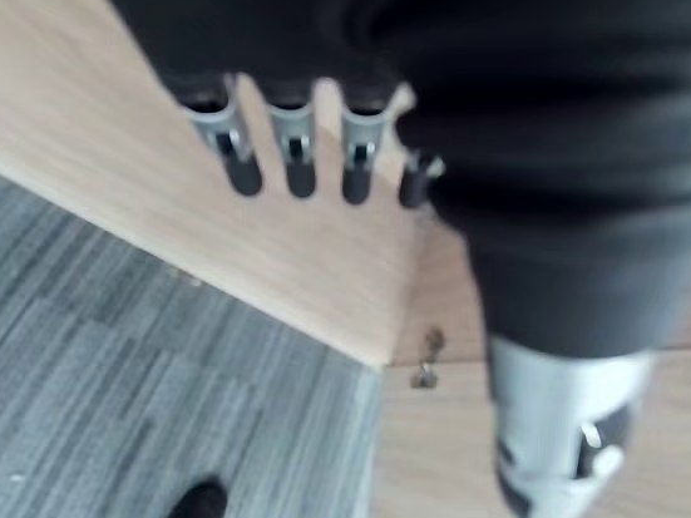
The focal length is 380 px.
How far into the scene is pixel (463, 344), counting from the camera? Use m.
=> 0.612
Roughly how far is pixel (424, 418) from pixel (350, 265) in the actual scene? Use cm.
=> 29.5
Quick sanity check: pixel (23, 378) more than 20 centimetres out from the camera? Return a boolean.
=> True
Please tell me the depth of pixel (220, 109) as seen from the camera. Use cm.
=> 10.4
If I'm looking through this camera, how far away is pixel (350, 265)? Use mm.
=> 705
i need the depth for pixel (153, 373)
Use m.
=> 0.547
